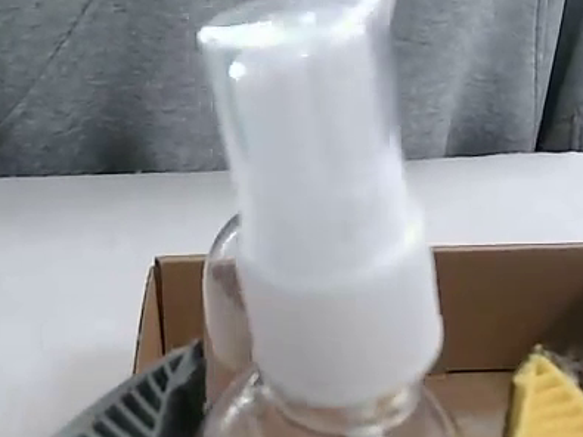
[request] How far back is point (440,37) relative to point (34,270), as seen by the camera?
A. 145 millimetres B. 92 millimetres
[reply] B.
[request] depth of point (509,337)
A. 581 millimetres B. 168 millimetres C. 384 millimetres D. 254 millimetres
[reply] D.
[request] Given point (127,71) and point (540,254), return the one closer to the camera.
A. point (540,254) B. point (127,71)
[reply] A.
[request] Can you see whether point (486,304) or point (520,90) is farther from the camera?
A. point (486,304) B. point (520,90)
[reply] B.
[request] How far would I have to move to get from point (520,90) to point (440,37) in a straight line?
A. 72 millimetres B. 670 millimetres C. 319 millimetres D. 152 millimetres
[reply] A.
